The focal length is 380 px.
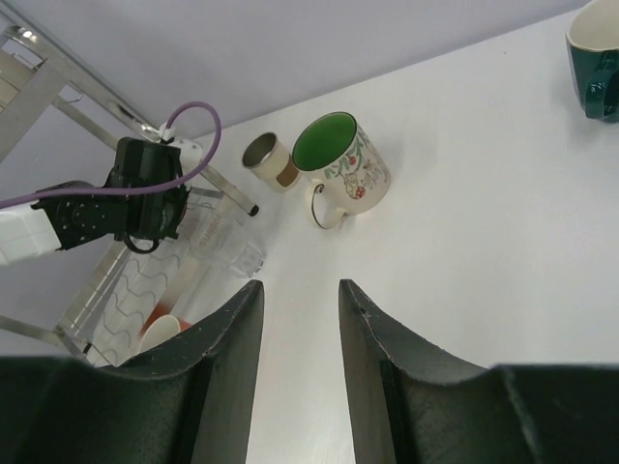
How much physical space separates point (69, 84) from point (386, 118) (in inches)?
17.97

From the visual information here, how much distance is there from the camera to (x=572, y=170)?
0.41 metres

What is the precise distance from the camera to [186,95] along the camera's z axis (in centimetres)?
87.4

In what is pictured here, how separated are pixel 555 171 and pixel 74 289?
36.47 inches

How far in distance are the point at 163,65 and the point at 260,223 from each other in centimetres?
43.9

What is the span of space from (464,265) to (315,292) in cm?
19.9

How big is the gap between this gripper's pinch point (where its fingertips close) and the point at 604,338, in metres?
0.32

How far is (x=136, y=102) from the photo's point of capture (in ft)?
3.09

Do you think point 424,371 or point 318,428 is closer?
point 424,371

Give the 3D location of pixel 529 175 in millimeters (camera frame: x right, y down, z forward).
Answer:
(255, -69, 435)

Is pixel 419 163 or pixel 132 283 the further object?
pixel 132 283

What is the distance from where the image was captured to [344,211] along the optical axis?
547 mm

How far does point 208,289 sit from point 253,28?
476 mm

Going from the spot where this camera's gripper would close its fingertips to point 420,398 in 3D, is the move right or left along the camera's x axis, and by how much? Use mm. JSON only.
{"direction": "right", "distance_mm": 17}

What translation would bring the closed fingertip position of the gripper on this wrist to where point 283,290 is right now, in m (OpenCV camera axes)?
(-0.034, 0.061, 0.410)

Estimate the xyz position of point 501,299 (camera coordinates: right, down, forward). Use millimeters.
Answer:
(196, 65, 384)

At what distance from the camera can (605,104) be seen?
379 mm

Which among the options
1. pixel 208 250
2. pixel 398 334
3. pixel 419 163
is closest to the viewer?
pixel 398 334

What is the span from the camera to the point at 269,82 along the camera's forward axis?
78.1 cm

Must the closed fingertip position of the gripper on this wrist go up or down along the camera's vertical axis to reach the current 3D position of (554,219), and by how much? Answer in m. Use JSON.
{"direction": "up", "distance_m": 0.036}

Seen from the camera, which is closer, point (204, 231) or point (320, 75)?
point (204, 231)

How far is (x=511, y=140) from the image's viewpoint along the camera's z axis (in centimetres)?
47.1

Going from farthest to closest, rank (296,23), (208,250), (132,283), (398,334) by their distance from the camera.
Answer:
(132,283)
(296,23)
(208,250)
(398,334)

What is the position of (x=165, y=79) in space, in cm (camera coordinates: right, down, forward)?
(-32.3, -35.1, 84.8)

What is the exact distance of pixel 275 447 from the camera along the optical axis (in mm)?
440

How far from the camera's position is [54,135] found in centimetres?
82.2

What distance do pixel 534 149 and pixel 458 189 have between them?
9.6 cm
